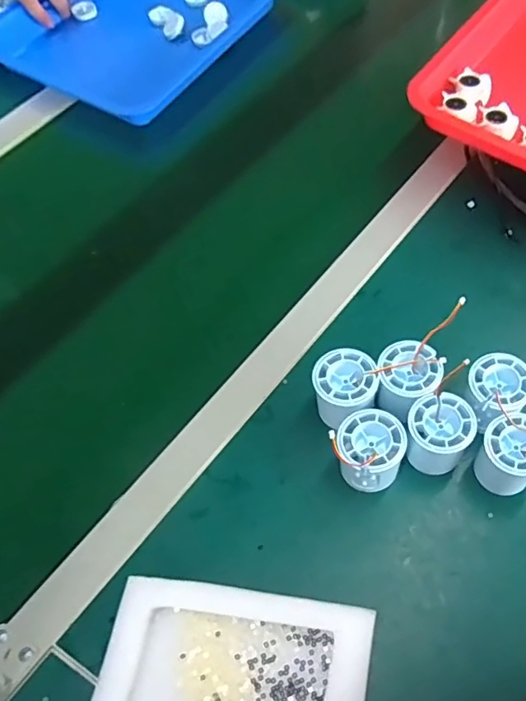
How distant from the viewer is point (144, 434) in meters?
0.747

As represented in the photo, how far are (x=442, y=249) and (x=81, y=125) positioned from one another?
0.465 m

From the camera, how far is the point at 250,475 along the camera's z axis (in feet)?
1.563

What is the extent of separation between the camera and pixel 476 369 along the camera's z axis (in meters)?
0.450

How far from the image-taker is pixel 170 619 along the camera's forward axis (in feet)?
1.295

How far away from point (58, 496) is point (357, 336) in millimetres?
402

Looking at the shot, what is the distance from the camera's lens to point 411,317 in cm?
55.2

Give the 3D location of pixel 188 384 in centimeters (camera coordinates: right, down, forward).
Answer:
(-9.4, 5.5, 77.8)

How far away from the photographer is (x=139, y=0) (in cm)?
88.0

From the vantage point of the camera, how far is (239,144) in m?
0.819

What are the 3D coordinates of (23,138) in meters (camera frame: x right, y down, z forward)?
(-0.262, -0.227, 0.764)

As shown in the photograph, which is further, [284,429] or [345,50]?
[345,50]

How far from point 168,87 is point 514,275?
479 millimetres

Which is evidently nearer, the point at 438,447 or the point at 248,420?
the point at 438,447

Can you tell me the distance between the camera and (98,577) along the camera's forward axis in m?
0.432

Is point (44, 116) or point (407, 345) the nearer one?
point (407, 345)

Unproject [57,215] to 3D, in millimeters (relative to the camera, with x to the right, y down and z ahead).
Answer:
(-246, -153, 803)

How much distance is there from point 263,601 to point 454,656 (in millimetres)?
154

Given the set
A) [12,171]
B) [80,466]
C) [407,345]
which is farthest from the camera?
[12,171]

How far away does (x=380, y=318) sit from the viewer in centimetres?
55.4

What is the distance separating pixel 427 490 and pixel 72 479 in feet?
1.442

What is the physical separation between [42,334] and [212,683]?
0.572 meters

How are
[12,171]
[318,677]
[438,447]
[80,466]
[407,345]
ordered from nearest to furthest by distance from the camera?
[318,677]
[438,447]
[407,345]
[80,466]
[12,171]
